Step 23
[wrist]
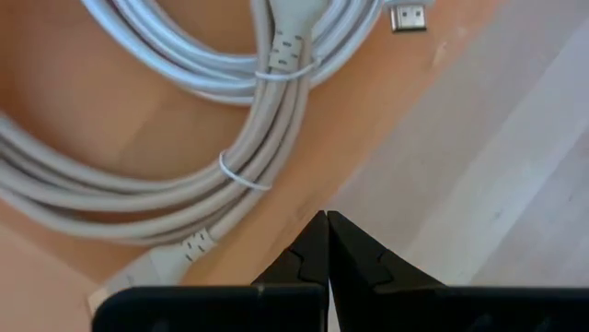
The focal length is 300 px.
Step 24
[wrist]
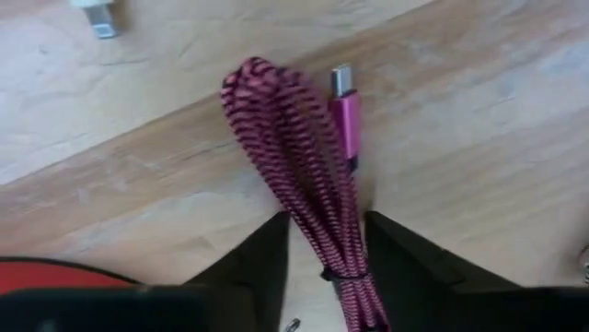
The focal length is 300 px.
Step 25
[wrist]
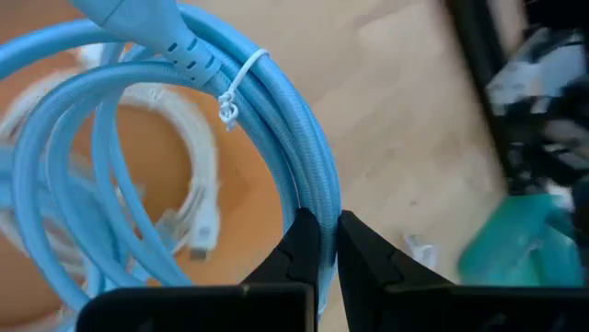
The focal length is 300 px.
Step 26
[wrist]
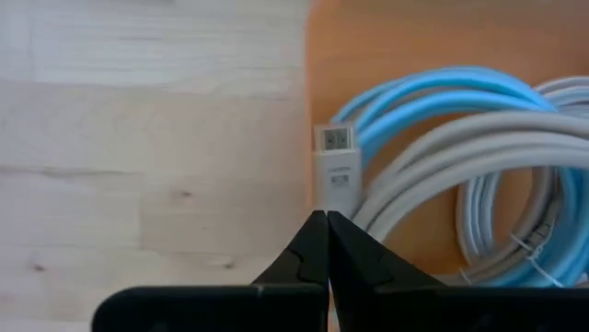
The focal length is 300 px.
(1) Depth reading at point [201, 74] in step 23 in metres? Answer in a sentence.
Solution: The distance from the camera to point [201, 74] in step 23 is 0.119 meters.
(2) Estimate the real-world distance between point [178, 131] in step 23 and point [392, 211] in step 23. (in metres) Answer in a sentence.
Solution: The segment joining point [178, 131] in step 23 and point [392, 211] in step 23 has a length of 0.113 meters.
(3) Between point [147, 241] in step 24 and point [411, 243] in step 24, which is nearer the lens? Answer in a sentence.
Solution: Looking at point [411, 243] in step 24 and point [147, 241] in step 24, the camera sits closer to point [411, 243] in step 24.
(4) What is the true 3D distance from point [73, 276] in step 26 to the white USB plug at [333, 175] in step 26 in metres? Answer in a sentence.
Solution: Measured point to point, point [73, 276] in step 26 and the white USB plug at [333, 175] in step 26 are 0.175 meters apart.
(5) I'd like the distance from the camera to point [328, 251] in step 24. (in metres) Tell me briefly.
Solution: Point [328, 251] in step 24 sits 0.099 meters from the camera.
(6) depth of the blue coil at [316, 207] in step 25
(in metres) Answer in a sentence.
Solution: Judging by eye, the blue coil at [316, 207] in step 25 is 0.096 meters from the camera.
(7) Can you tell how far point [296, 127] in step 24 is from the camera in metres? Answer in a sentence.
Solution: From where the picture was taken, point [296, 127] in step 24 is about 0.079 meters away.
